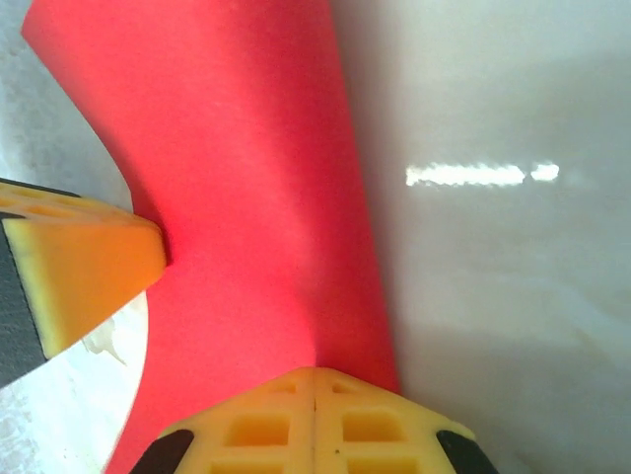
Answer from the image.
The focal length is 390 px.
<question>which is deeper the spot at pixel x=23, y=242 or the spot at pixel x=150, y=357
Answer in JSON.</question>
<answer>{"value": "spot at pixel x=150, y=357"}</answer>
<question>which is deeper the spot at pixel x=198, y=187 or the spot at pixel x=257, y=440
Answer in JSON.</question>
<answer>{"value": "spot at pixel x=198, y=187"}</answer>
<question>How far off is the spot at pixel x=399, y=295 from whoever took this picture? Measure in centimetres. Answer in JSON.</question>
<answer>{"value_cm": 7.6}</answer>
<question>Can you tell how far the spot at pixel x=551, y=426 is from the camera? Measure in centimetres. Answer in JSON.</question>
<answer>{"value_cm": 6.4}</answer>
